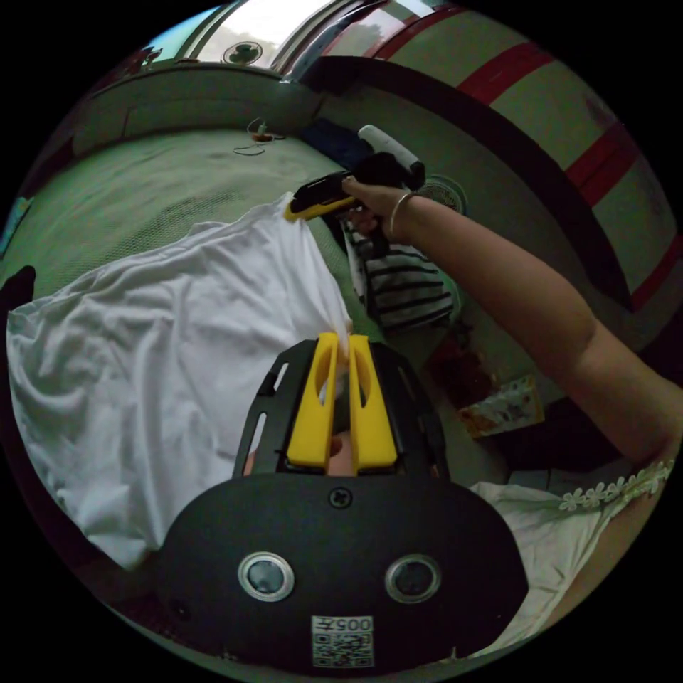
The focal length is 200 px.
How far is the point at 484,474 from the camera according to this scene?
1.434 metres

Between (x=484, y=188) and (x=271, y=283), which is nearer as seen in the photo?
(x=271, y=283)

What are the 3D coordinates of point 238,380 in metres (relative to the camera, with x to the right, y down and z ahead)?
(-0.153, 0.049, 0.260)

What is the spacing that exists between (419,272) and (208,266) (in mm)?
463

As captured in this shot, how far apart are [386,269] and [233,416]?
0.396 metres

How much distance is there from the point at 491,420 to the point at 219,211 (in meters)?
2.009

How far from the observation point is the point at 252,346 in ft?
0.958

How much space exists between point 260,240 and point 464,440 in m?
1.946

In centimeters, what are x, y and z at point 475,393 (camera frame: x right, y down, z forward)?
(102.4, 36.3, 135.6)

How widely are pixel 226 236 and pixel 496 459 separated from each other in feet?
8.990

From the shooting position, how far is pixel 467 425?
4.913 ft

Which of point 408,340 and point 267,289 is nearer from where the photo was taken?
point 267,289

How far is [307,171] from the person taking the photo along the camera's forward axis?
70.7cm

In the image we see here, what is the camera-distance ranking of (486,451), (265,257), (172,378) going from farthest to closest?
(486,451) > (265,257) > (172,378)

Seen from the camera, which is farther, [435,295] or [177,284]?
[435,295]

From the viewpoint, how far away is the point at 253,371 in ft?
0.906

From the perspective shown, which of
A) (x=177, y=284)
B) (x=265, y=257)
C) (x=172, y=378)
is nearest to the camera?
(x=172, y=378)

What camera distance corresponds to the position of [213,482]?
0.610 ft

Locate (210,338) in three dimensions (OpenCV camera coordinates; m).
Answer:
(-0.203, -0.013, 0.262)

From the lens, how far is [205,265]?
0.294 m

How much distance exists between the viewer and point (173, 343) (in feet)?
0.746

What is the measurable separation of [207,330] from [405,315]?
0.384 m

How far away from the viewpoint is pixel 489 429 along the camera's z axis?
1.366m
